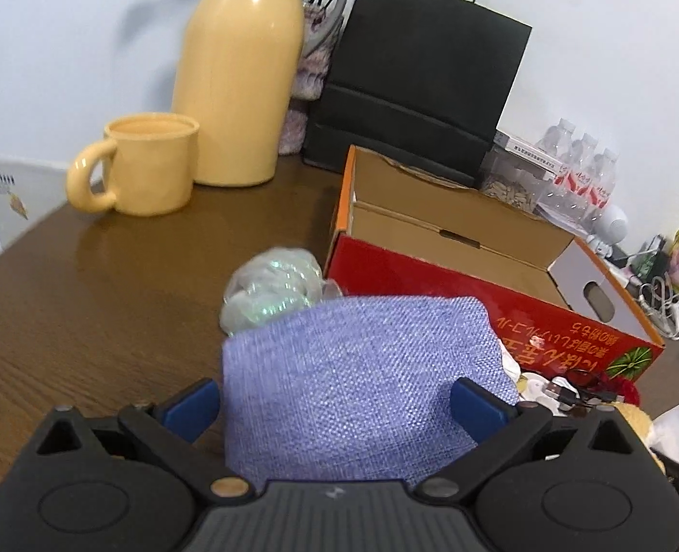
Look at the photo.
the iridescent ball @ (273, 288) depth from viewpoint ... 18.4 centimetres.
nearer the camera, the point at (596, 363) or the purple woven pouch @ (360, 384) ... The purple woven pouch @ (360, 384).
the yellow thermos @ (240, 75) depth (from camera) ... 31.3 centimetres.
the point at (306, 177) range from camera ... 47.4 centimetres.
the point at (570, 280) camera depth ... 40.1 centimetres.
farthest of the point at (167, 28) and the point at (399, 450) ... The point at (167, 28).
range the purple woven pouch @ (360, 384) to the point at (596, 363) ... 23.6 centimetres.
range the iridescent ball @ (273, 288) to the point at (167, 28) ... 63.4 centimetres.
